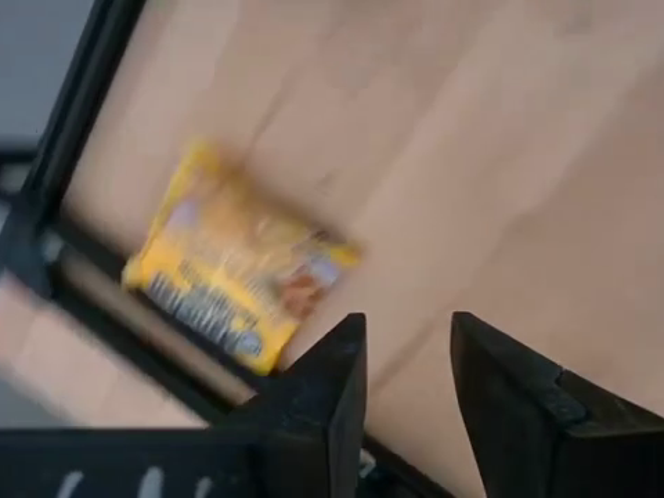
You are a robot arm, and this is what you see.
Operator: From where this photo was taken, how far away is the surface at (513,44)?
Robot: 26.1 cm
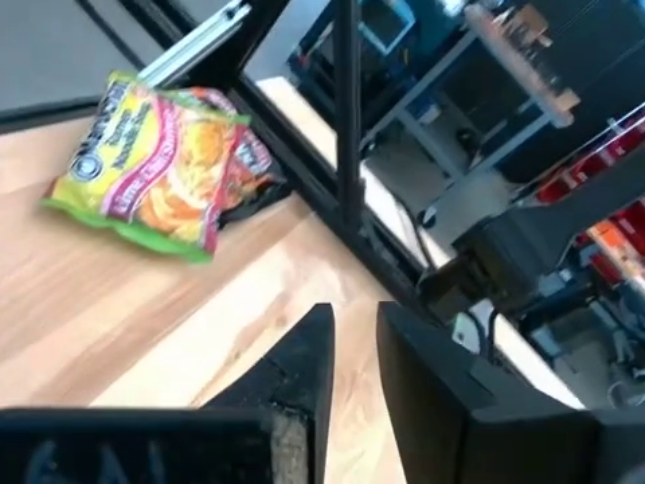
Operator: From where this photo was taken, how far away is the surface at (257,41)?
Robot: 43.2 cm
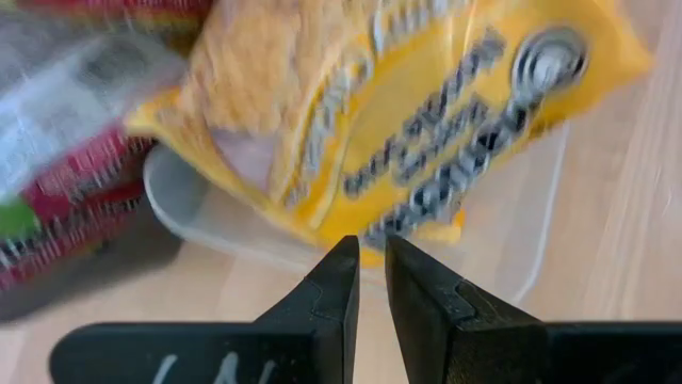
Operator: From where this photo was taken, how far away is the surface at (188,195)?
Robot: 19.0 cm
